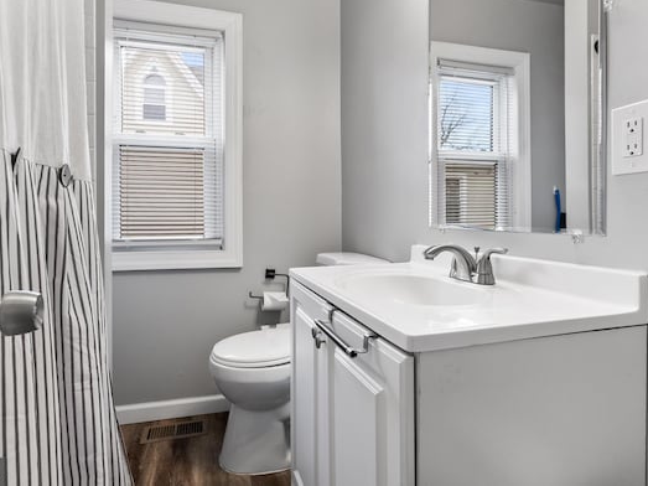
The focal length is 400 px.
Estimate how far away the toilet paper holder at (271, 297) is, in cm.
216.8
